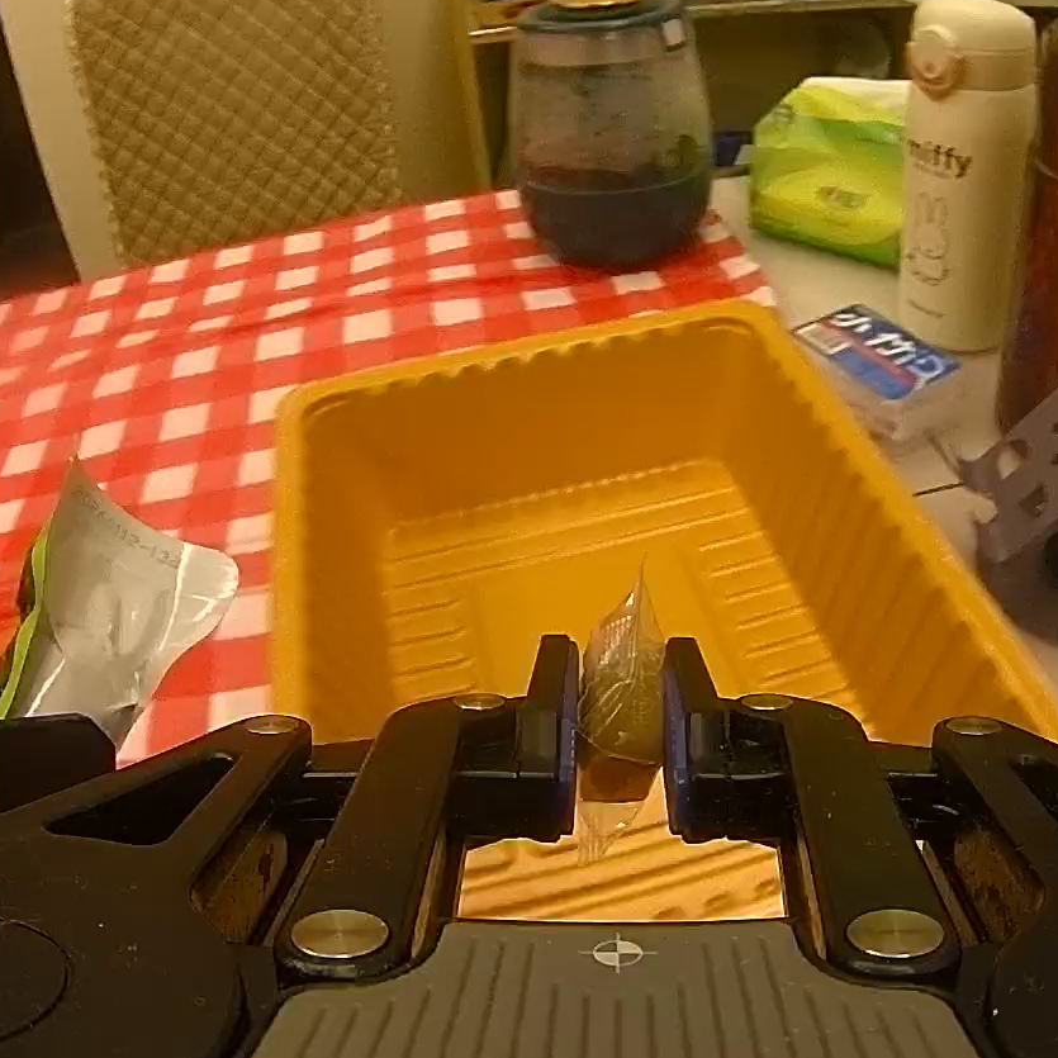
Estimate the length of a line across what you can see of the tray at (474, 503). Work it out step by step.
Actual span ~ 22.5 cm
Opposite edges: (277, 517), (932, 523)
Apparent span = sqrt((932 - 277)**2 + (523 - 517)**2) = 655 px
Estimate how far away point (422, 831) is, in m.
0.070
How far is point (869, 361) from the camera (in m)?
0.440
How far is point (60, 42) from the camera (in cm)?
121.8
